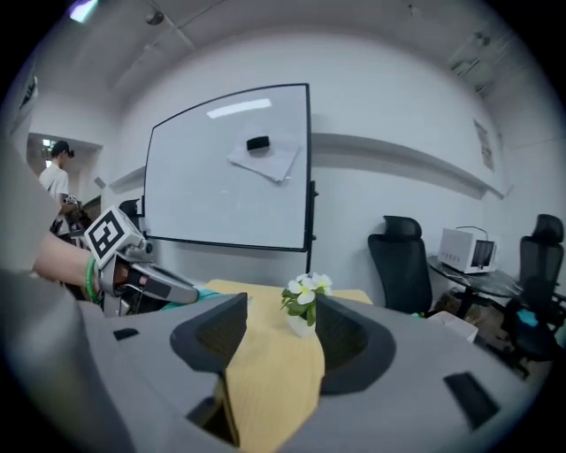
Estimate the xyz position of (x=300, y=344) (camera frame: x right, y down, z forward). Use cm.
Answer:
(3.8, 24.9, 23.4)

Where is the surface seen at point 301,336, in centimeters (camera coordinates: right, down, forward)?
(4.2, 24.2, 25.2)

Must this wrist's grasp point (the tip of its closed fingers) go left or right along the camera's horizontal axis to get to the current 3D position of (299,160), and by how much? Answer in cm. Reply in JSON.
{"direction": "right", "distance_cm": 8.3}

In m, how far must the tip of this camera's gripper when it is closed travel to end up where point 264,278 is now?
0.935

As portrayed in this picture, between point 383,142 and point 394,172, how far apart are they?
27.0cm

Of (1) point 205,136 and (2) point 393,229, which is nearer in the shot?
(1) point 205,136

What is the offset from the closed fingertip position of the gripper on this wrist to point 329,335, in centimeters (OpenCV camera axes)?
(4.4, 3.0, -2.2)

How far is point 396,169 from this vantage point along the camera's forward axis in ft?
2.460

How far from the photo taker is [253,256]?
96.4 centimetres

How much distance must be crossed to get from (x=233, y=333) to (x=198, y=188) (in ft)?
2.526

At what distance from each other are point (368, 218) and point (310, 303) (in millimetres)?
843

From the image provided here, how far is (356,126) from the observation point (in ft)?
2.029

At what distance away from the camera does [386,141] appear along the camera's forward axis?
1.982 ft

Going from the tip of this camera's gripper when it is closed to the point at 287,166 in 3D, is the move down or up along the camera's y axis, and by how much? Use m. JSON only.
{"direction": "up", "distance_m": 0.337}

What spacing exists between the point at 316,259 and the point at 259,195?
0.593m

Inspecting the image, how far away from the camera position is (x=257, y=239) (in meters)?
0.646

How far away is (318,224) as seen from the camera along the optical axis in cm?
88.0

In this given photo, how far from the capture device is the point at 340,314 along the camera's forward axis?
0.241ft

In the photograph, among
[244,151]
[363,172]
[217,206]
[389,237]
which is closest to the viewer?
[244,151]

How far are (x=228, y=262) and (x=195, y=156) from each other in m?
0.777

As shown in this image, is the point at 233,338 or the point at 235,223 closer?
the point at 233,338

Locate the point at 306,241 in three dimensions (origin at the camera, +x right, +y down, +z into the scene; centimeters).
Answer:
(11.2, 5.9, 61.6)

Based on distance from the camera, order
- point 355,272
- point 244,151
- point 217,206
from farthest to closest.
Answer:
1. point 355,272
2. point 217,206
3. point 244,151

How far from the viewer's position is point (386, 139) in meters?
0.602

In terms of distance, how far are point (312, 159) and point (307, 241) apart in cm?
57.5

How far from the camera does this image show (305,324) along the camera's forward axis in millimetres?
234

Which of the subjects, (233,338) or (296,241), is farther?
(296,241)
